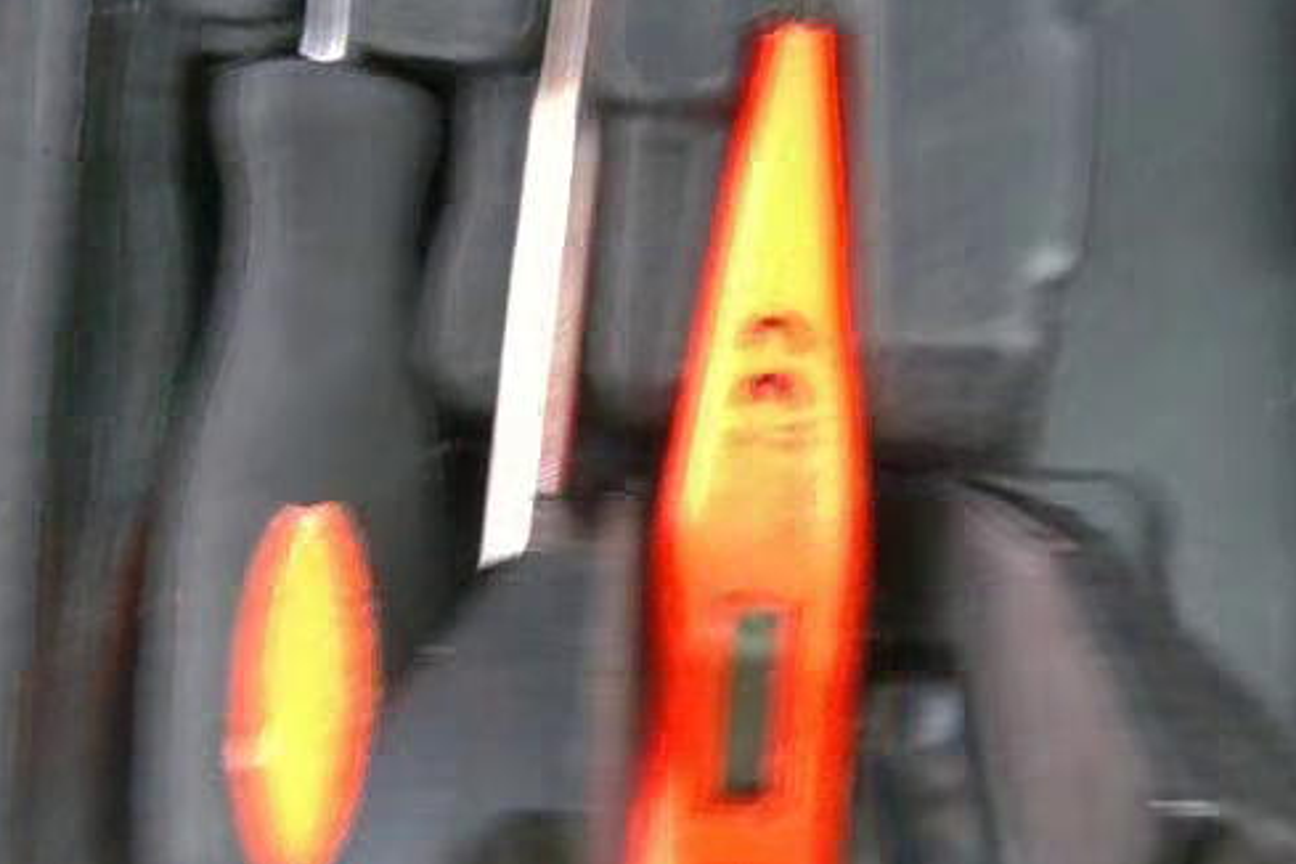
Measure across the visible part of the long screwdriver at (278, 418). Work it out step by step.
Real span ≈ 2.0 cm
Edge pixels: (194, 407), (433, 439)
Span in pixels = sqrt((433 - 194)^2 + (439 - 407)^2) = 241 px
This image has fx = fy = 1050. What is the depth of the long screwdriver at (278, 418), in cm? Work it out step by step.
Distance from the camera = focal length * real span / span in pixels = 1050 * 2.0 / 241 = 8.7 cm
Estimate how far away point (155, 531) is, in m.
0.09
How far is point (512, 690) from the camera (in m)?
0.07
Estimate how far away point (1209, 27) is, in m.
0.10
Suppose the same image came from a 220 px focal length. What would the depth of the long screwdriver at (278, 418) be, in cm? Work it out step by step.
Distance from the camera = focal length * real span / span in pixels = 220 * 2.0 / 241 = 1.8 cm
